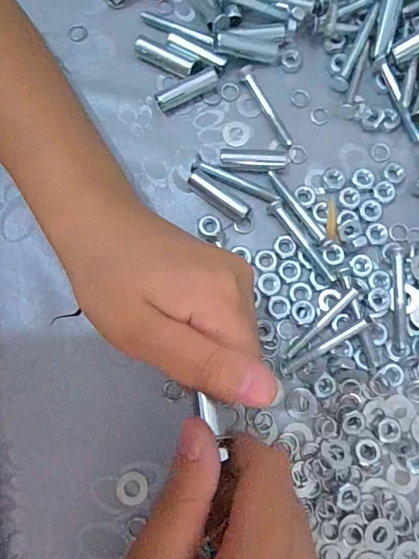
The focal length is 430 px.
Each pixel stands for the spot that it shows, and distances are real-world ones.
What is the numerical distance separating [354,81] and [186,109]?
0.105m

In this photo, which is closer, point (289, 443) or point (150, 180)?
point (289, 443)

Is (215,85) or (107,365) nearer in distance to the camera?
(107,365)

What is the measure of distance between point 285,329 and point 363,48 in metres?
0.180

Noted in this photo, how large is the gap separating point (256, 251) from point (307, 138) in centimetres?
7.9

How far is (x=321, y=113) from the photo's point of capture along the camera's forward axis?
10.53 inches

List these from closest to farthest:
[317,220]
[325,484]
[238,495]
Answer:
1. [238,495]
2. [325,484]
3. [317,220]

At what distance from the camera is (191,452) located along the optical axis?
0.485 feet

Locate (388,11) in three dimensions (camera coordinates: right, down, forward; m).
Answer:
(0.109, -0.164, 0.264)

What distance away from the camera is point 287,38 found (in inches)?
10.62

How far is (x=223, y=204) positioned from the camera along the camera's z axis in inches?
9.82

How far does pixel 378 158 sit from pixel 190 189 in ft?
0.382

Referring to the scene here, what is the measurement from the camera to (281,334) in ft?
0.798

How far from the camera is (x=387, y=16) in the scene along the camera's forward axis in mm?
264

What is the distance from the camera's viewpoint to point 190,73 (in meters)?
0.263

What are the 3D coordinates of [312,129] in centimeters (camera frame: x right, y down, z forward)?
(6.4, -9.3, 26.7)

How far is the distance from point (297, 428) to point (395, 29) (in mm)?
245

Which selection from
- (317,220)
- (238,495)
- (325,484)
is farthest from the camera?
(317,220)

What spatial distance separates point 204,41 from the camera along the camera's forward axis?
0.265 m

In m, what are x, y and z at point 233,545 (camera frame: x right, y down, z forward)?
(0.008, 0.086, 0.140)

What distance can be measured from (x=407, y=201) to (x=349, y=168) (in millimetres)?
39

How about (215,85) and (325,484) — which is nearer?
(325,484)

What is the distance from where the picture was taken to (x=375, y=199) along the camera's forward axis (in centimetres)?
25.4
